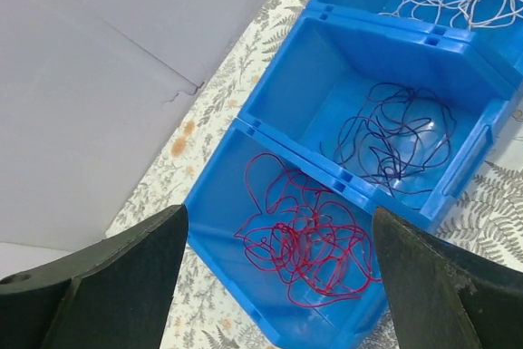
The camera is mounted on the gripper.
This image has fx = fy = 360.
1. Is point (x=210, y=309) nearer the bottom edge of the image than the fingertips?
yes
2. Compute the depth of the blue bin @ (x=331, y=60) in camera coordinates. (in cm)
46.2
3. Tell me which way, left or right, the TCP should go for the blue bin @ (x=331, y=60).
right
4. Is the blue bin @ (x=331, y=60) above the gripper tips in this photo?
yes
